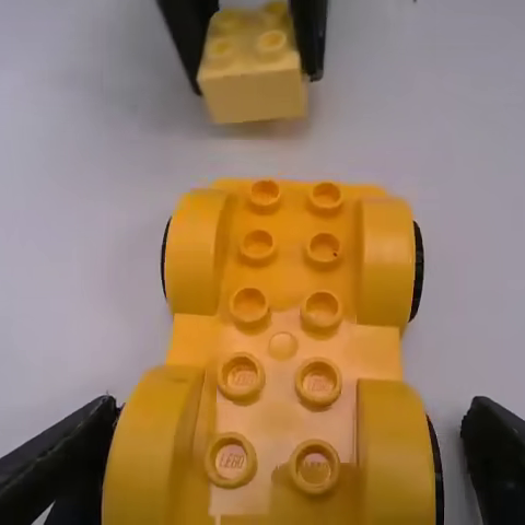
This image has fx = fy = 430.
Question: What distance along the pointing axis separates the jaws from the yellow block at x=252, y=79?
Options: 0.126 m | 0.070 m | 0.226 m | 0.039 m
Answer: 0.070 m

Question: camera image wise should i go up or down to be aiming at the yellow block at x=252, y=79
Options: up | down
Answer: up

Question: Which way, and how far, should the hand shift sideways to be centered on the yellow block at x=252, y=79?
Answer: left 0.011 m

